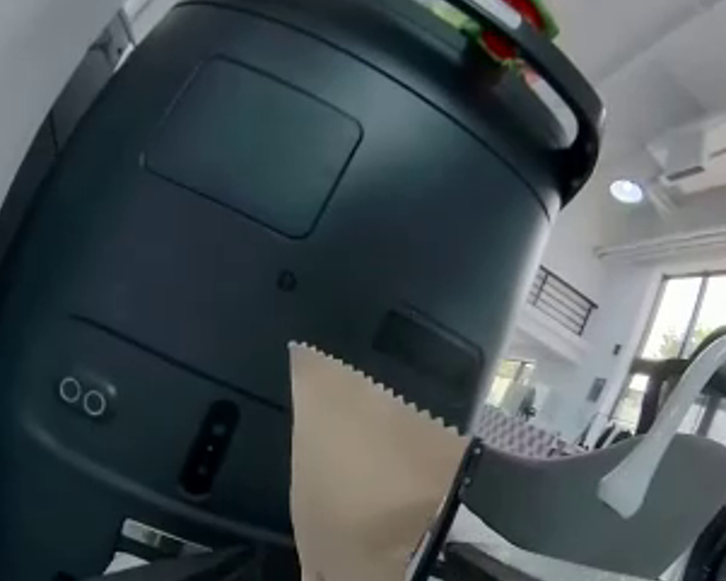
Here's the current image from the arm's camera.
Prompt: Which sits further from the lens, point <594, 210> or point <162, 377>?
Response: point <594, 210>

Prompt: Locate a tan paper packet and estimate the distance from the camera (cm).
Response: <360, 478>, 7.1 centimeters

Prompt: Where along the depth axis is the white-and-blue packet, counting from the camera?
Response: white-and-blue packet not found

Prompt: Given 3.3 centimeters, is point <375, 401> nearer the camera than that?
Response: no

